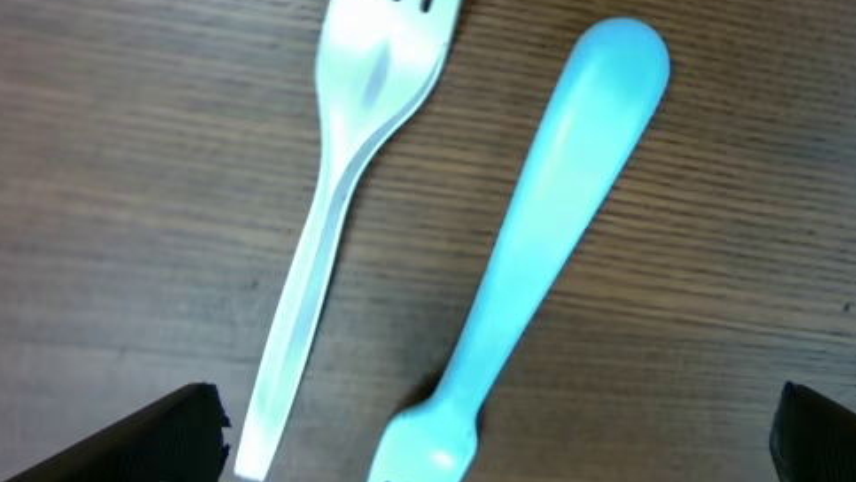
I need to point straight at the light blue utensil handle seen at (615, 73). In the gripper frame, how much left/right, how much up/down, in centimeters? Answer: Move 2.6 centimeters right and 4.3 centimeters up.
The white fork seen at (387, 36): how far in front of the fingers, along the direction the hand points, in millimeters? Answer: Around 63 millimeters forward.
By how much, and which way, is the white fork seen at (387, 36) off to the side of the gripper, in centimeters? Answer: 2.5 centimeters left or so.
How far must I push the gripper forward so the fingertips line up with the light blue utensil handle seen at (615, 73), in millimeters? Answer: Looks like 57 millimeters.
